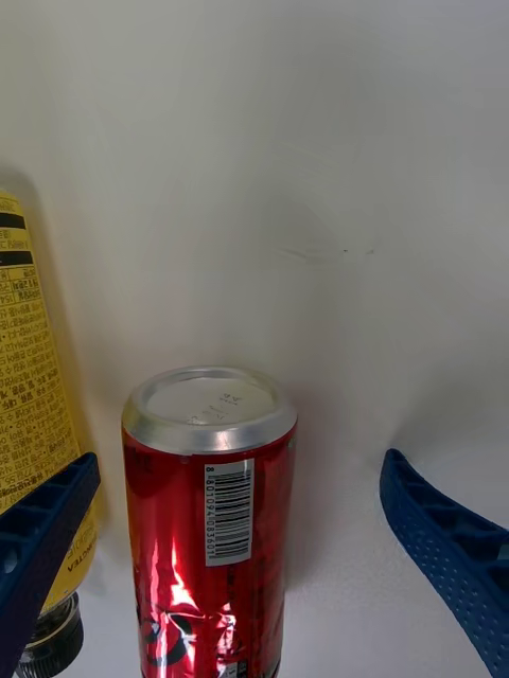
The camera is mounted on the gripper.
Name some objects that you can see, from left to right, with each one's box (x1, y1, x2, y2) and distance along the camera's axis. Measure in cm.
yellow bottle: [0, 191, 96, 678]; 15.5 cm
red soda can: [123, 367, 297, 678]; 10.3 cm

